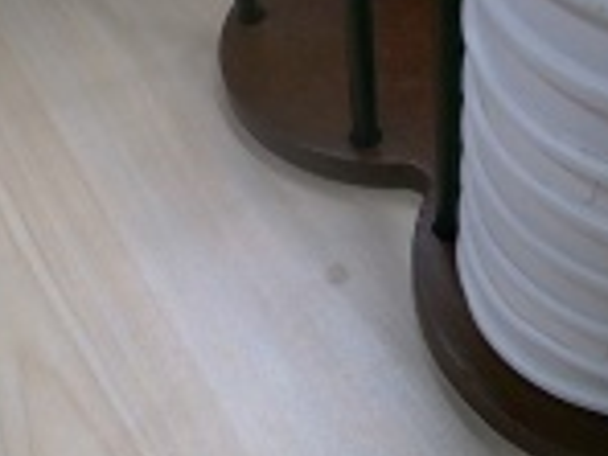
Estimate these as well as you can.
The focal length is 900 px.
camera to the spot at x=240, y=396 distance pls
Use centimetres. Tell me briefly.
Along the camera's viewing axis, the spot at x=240, y=396 is 20.9 centimetres out.
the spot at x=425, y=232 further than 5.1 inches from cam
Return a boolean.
true
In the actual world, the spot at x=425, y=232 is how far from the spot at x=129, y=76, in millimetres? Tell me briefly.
Measured in 3D, the distance from the spot at x=425, y=232 to the spot at x=129, y=76 is 119 millimetres.
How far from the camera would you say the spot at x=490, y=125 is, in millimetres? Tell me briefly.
The spot at x=490, y=125 appears at a camera distance of 158 millimetres.
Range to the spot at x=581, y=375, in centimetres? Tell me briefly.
Relative to the camera, the spot at x=581, y=375 sits at a depth of 17.7 centimetres.
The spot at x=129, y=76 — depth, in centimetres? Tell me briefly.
The distance between the lens and the spot at x=129, y=76 is 28.6 centimetres.
